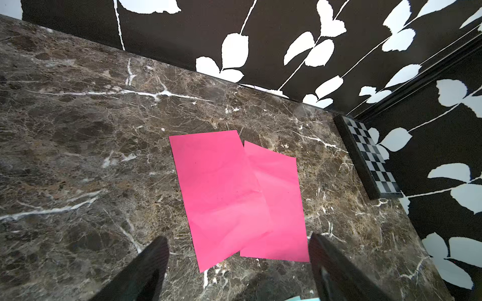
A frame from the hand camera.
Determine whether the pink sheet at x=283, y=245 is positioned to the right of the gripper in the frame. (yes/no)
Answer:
yes
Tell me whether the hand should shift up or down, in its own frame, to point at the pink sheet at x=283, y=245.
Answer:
down
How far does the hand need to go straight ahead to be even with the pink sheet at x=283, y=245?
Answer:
around 5.4 in
